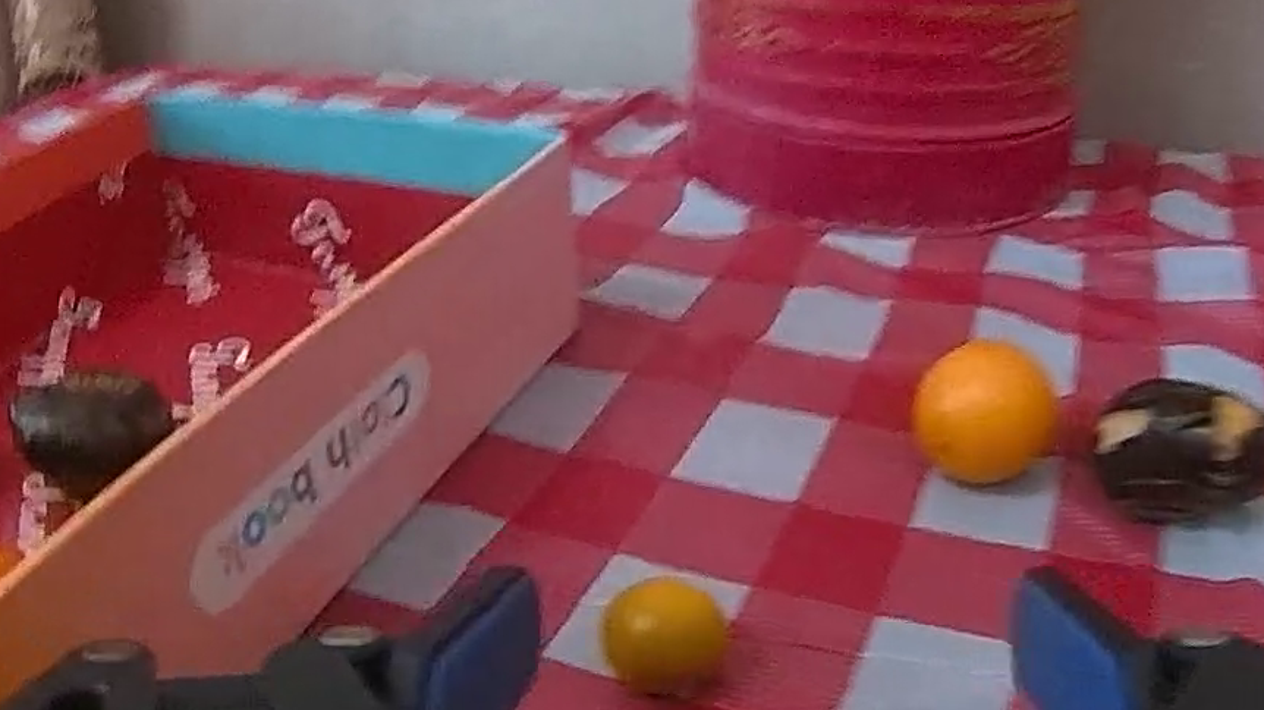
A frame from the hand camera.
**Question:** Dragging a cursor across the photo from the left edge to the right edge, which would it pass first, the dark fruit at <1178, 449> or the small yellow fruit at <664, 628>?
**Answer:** the small yellow fruit

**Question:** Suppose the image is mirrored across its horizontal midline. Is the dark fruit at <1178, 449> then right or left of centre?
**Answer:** right

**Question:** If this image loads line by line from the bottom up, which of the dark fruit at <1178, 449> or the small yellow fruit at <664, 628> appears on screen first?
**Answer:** the small yellow fruit

